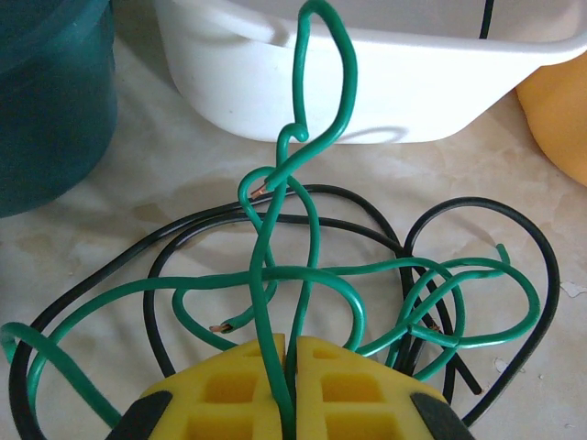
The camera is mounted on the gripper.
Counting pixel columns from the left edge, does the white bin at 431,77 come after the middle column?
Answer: Yes.
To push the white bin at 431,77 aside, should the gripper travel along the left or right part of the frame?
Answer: Right.
